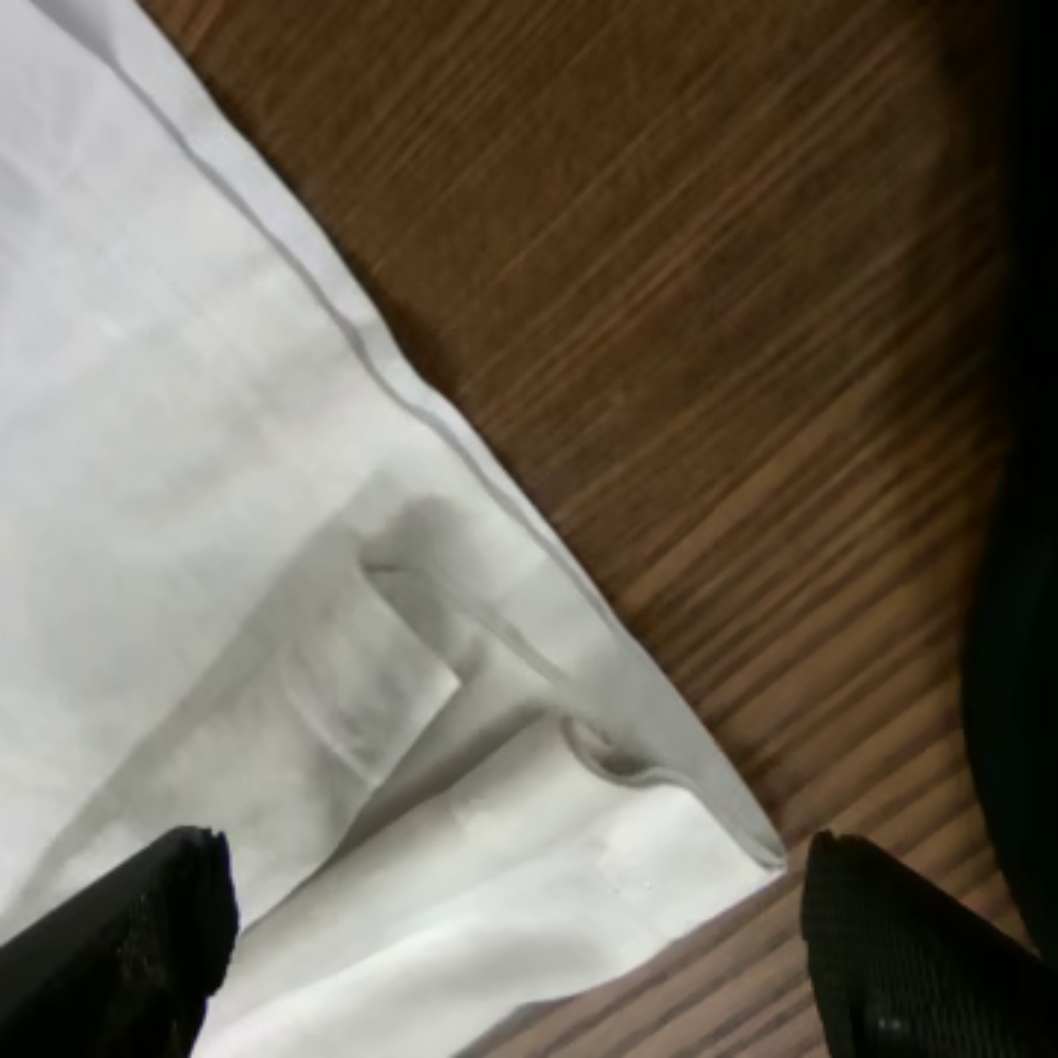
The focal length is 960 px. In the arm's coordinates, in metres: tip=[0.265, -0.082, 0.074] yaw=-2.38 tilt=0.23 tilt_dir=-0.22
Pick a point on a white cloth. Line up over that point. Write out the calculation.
White cloth: at (77, 571)
Going straight down, the gripper lands at: (578, 605)
Error right in the picture ≈ -0.101 m
Error up in the picture ≈ 0.003 m
Picture right, in the arm's axes = (cos(yaw), sin(yaw)) = (cos(-2.38), sin(-2.38)) = (-0.724, -0.690)
Picture up, in the arm's axes = (-sin(yaw), cos(yaw)) = (0.690, -0.724)
Move = error right · picture right + error up · picture up = -0.101 · (-0.724, -0.690) + 0.003 · (0.690, -0.724) = (0.075, 0.068) m
Target = tip + move = (0.265, -0.082) + (0.075, 0.068) = (0.340, -0.014) m
Length of the move = √(0.075² + 0.068²) = 0.101 m
Lined up before moving (within 0.02 m)? 0.101 ≥ 0.02, so no
